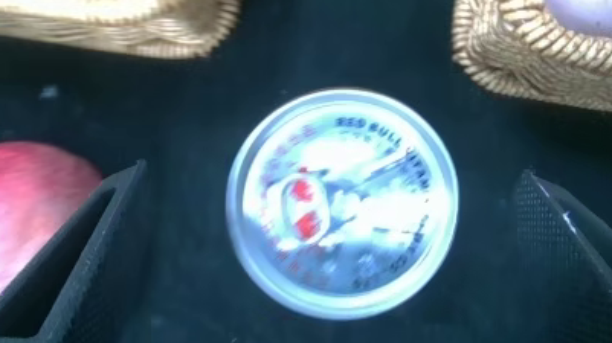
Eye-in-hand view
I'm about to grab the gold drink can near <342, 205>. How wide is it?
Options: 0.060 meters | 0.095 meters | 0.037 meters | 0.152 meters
0.060 meters
